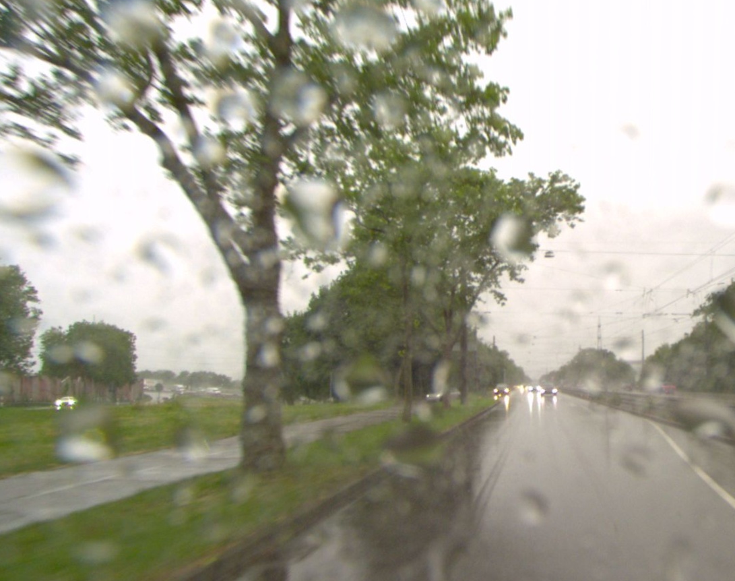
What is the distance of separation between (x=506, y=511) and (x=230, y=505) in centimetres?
360

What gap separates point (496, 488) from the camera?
9.17 m

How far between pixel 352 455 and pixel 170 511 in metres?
5.21

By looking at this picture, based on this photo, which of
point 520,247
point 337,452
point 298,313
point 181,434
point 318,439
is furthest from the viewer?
point 298,313

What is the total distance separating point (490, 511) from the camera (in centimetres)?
761

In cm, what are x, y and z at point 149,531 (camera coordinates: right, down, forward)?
(-236, 279, 764)

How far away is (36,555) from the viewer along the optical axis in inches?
285

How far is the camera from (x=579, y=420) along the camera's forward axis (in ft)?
72.1

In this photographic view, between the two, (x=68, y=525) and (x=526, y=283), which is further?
(x=526, y=283)

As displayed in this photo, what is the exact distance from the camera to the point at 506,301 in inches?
1276

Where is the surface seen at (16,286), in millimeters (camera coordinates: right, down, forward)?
(-40279, 627, 90704)

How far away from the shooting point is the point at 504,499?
817 centimetres

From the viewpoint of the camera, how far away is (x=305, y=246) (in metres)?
21.0

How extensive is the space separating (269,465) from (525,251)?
21.6m

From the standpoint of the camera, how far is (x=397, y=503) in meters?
8.63

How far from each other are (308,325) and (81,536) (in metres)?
70.5

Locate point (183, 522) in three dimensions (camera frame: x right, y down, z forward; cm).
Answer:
(-208, 281, 790)

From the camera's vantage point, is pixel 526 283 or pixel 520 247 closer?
pixel 526 283

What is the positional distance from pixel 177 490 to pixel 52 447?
39.3ft

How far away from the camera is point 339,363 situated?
243 ft

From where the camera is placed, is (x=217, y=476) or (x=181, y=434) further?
(x=181, y=434)

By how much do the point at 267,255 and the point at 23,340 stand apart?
8544 cm

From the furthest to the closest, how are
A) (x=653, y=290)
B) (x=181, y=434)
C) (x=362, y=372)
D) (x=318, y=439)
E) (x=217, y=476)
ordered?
(x=362, y=372) → (x=653, y=290) → (x=181, y=434) → (x=318, y=439) → (x=217, y=476)
